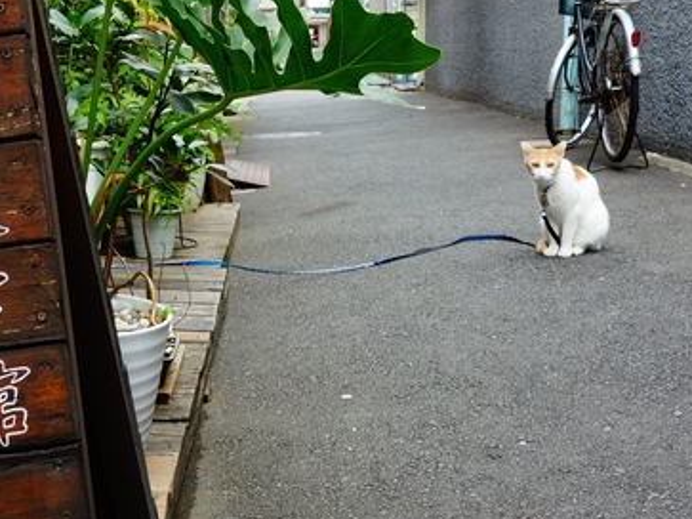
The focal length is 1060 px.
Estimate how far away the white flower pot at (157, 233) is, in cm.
530.1
